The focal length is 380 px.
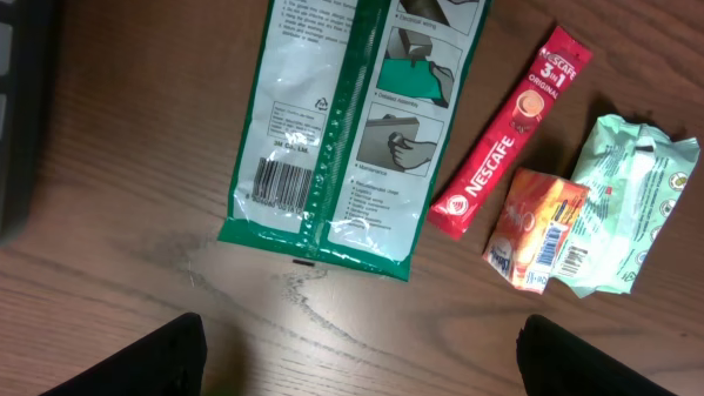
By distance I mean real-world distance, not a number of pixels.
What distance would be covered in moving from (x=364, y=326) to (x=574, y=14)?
26.9cm

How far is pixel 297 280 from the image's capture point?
0.29 meters

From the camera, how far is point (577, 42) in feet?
0.82

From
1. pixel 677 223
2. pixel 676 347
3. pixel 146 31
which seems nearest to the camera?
pixel 146 31

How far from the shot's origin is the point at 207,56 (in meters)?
0.25

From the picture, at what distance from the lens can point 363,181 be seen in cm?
25.4

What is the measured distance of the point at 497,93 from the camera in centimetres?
26.3

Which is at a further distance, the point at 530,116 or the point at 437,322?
the point at 437,322

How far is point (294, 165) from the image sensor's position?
25.4 centimetres

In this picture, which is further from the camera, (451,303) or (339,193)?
(451,303)

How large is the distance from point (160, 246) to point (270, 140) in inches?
4.57

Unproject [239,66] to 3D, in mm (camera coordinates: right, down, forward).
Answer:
(-74, -87, 253)

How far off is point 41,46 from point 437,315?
1.061 ft

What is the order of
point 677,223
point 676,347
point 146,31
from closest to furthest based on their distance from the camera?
1. point 146,31
2. point 677,223
3. point 676,347

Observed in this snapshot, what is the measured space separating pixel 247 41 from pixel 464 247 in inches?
8.30

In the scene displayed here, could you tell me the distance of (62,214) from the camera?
271 mm

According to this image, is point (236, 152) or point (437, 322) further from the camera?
point (437, 322)

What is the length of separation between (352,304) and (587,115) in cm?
22.2

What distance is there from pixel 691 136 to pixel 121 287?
1.436ft

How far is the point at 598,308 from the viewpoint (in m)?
0.30

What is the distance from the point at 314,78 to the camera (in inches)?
9.61

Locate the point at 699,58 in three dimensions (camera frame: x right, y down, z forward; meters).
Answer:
(0.245, -0.099, 0.263)

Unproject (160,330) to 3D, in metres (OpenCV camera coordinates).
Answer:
(-0.041, 0.028, 0.082)
